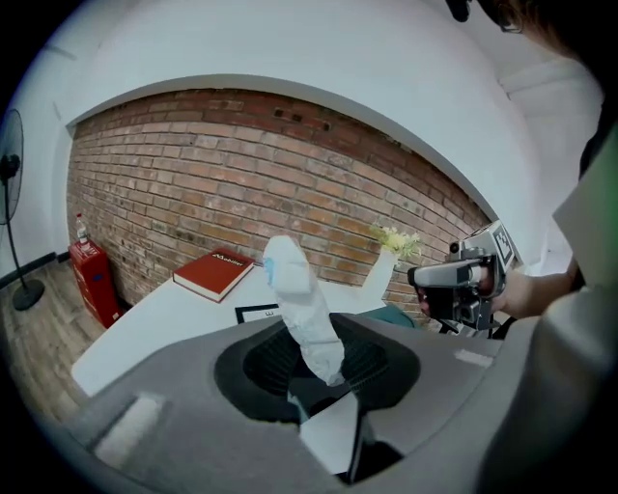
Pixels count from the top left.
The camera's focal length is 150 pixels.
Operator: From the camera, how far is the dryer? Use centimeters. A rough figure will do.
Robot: I'd need a view that shows the dryer, and this one doesn't.
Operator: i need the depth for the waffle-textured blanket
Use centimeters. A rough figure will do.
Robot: I'd need a view that shows the waffle-textured blanket, and this one doesn't.
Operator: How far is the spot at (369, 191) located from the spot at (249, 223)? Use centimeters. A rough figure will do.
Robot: 51 cm.
